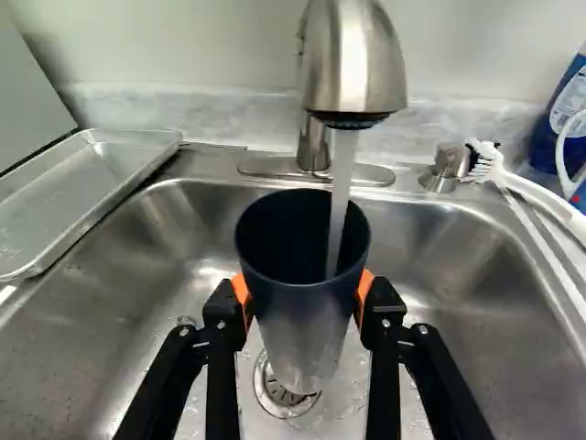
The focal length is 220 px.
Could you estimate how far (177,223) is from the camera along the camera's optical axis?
15.28 inches

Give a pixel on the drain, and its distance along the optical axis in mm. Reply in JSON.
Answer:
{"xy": [273, 391], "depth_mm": 339}

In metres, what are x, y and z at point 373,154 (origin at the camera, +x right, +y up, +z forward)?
(0.132, 0.138, 0.403)

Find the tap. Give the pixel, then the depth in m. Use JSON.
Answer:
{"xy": [354, 68], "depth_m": 0.093}

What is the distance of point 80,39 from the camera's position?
364 millimetres

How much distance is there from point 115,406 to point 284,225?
38.7cm

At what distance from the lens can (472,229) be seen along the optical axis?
0.993 ft

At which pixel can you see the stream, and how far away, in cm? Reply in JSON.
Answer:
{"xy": [341, 175], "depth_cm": 12.6}

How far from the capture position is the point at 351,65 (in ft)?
0.305

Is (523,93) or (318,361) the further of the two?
(523,93)

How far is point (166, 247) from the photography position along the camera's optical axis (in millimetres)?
387

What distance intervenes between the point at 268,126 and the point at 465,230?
364mm

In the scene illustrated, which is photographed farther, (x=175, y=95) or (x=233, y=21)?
(x=175, y=95)

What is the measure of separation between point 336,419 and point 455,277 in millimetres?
281

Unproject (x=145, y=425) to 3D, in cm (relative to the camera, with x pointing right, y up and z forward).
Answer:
(-5.8, -7.2, 7.8)

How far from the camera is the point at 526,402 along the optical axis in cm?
21.7

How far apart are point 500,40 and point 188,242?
1.923ft

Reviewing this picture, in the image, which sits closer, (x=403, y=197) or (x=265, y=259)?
(x=265, y=259)

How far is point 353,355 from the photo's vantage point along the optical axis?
1.206 feet

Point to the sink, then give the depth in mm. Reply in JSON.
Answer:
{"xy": [485, 311], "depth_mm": 303}

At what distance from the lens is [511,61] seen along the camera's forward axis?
0.301 metres
